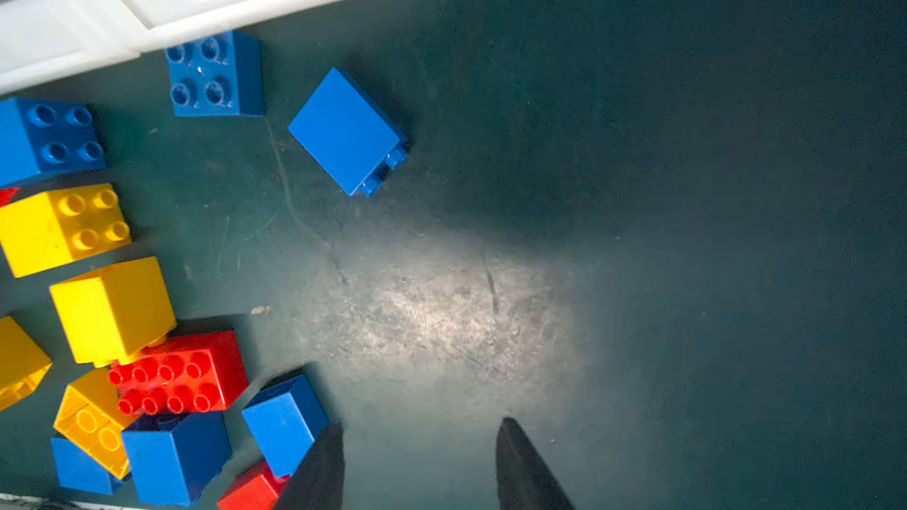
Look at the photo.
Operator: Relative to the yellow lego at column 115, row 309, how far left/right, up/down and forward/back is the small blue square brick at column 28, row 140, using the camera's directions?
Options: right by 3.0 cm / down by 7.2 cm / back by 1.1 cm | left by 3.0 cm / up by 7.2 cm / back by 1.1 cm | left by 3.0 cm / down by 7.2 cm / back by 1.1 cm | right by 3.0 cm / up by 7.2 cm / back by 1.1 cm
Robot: left by 3.0 cm / up by 7.2 cm / back by 1.1 cm
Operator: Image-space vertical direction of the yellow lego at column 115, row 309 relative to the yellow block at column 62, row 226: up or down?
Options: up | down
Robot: down
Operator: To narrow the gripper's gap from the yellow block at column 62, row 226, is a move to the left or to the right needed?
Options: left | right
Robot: left
